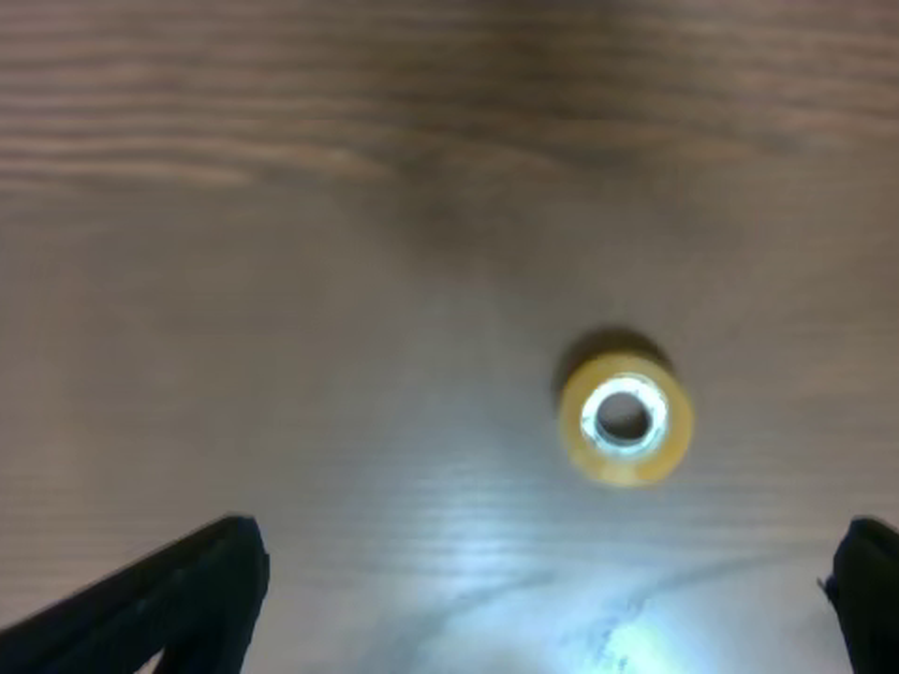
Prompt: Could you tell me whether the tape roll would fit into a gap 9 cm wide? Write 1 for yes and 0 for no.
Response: 1

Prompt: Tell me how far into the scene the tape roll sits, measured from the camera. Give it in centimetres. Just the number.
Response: 25.4

